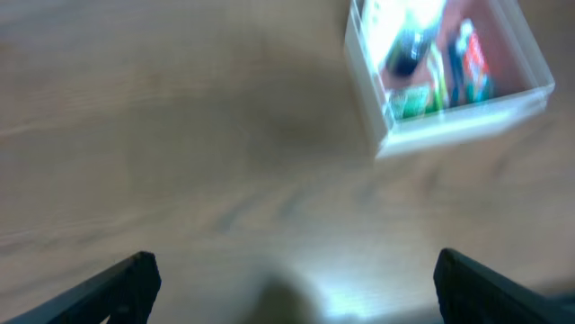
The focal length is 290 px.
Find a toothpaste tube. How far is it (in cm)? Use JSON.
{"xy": [478, 81], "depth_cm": 42.5}
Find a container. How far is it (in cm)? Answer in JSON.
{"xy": [478, 121], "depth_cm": 36.3}
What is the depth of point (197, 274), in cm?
40.2
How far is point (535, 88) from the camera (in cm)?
34.5
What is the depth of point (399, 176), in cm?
41.8
